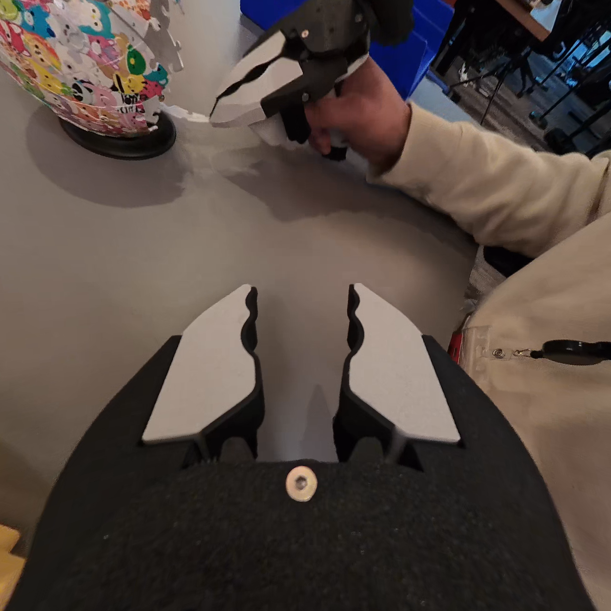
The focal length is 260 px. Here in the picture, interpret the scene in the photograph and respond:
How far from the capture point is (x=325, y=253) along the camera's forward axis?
0.891 ft

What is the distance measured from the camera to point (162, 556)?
0.040m

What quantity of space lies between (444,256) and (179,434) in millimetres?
364

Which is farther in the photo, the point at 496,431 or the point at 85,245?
the point at 85,245

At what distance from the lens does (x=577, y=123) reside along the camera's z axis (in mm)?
3109

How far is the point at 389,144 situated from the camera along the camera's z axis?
27.6 centimetres

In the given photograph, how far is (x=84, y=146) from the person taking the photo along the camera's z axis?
0.220 metres

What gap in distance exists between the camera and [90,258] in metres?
0.192

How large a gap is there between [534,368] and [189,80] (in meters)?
0.472

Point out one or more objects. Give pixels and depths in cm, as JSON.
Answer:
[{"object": "blue bin", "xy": [396, 56], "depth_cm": 34.2}, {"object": "table", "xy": [132, 264], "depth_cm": 20.0}, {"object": "ball", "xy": [76, 59], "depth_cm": 15.1}]

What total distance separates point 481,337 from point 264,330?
0.232m

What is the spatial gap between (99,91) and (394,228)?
0.972 ft

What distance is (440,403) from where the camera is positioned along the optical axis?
0.068m

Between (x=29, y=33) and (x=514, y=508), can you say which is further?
(x=29, y=33)

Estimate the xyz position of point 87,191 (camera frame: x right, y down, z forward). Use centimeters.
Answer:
(-17.8, -9.3, 20.9)

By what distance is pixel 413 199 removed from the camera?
0.363m

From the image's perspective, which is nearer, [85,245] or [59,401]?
[59,401]

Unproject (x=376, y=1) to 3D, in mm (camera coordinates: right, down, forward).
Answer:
(51, -220, 186)
